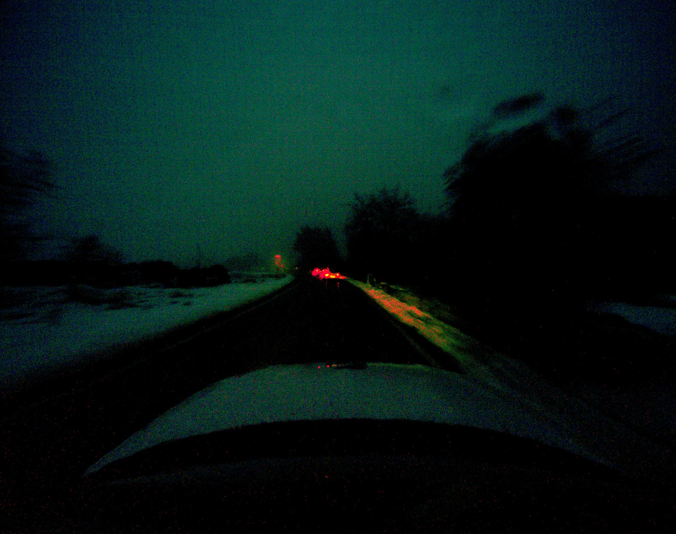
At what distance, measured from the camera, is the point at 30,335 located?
5.59 metres

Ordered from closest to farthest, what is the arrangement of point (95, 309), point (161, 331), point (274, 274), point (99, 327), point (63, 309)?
1. point (161, 331)
2. point (99, 327)
3. point (63, 309)
4. point (95, 309)
5. point (274, 274)

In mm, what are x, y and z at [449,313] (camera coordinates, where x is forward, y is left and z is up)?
(6006, -2532, -1129)

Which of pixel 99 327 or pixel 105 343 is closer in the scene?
pixel 105 343

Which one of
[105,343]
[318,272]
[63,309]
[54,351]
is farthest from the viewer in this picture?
[318,272]

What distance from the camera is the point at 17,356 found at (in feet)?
14.8

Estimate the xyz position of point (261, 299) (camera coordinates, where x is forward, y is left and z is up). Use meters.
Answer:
(12.71, 4.10, -1.70)

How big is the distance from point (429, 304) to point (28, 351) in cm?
871

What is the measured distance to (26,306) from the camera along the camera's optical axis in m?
9.38

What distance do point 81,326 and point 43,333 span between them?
0.99 m

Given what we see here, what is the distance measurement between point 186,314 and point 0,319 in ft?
15.4

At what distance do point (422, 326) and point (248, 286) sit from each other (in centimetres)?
1550

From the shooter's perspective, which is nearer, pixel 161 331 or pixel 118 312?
pixel 161 331

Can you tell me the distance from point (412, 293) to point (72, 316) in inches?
436

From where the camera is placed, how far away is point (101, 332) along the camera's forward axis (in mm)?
5960

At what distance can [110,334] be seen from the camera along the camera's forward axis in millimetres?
5548

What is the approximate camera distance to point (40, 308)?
8668 millimetres

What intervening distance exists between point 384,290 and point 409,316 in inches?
272

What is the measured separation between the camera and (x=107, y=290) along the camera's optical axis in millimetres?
15557

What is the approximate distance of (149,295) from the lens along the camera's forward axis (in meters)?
12.8

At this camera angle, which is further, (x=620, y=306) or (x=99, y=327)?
(x=620, y=306)

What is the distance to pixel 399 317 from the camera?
728 centimetres

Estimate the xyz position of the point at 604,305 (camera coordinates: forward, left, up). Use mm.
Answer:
(7859, -8131, -1219)
